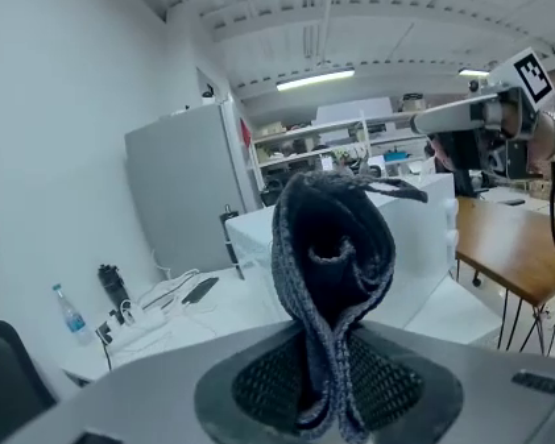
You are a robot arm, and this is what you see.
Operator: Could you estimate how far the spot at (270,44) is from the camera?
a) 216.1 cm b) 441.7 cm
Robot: a)
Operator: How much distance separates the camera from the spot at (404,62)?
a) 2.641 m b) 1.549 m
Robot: a)
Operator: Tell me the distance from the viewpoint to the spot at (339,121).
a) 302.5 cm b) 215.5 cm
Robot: a)
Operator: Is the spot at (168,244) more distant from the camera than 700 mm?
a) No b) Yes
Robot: b)
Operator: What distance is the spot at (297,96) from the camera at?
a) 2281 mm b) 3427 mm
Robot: b)
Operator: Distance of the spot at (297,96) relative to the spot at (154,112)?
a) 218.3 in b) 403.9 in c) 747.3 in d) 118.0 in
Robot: d)
